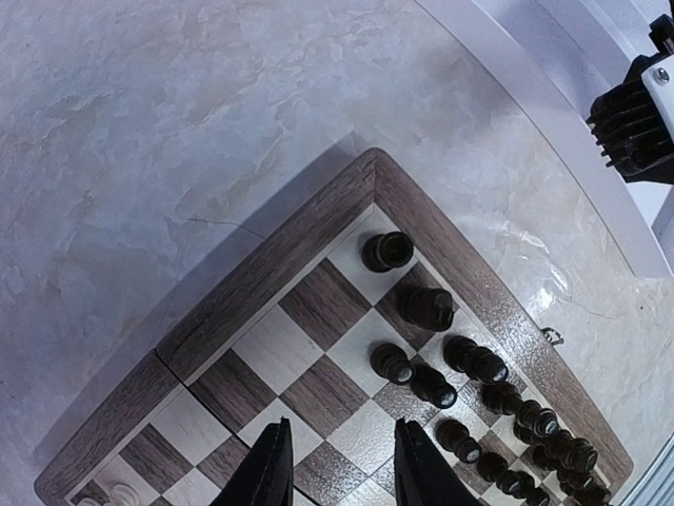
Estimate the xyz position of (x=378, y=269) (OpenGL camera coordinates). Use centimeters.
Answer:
(1.7, -0.7, -15.9)

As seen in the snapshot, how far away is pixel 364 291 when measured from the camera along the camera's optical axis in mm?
166

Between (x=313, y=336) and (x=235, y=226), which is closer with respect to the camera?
(x=313, y=336)

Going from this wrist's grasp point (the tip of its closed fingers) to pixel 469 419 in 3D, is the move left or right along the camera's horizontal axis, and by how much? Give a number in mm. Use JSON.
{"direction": "right", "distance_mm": 65}

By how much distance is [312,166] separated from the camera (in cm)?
19.3

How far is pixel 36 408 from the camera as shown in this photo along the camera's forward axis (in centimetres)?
16.6

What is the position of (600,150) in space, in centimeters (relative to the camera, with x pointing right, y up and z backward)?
(15.1, 6.0, -17.2)

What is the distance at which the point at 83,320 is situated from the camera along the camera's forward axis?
175mm

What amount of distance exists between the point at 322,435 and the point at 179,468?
0.074 metres

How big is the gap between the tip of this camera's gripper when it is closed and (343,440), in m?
0.075

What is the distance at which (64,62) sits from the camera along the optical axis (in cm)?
18.2

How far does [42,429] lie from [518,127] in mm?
360

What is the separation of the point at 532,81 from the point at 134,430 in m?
0.287

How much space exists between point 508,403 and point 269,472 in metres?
0.128

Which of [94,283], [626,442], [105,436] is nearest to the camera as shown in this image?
[105,436]

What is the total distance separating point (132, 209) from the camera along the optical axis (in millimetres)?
182

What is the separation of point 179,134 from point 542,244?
8.72 inches

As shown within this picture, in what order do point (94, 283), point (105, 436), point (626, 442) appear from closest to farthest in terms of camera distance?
1. point (105, 436)
2. point (94, 283)
3. point (626, 442)

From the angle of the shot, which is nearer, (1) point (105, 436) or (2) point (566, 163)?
(1) point (105, 436)

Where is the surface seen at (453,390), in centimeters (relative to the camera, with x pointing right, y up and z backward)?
(4.8, -5.7, -14.2)

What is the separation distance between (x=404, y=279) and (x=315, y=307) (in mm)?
42

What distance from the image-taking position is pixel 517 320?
0.173 metres

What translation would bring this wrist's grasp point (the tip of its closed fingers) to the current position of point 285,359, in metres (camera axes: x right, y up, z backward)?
(-0.024, 0.004, -0.066)

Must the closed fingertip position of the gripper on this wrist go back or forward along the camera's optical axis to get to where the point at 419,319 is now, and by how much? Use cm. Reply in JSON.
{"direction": "forward", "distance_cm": 5.1}

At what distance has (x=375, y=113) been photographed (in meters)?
0.198

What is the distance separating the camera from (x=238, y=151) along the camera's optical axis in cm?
19.0
